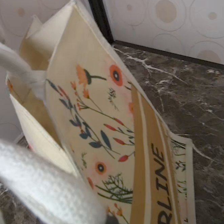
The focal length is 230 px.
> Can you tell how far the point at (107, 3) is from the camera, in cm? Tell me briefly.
Roughly 66.1 cm from the viewpoint.
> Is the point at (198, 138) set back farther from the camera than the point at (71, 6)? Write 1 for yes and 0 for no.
1
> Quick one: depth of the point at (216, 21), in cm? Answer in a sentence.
It's about 50.8 cm away.
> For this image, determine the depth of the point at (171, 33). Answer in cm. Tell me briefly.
Maybe 59.7 cm.
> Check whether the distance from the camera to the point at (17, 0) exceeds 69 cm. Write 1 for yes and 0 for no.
0
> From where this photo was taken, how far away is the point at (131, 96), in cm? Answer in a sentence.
I'd say 25.3 cm.
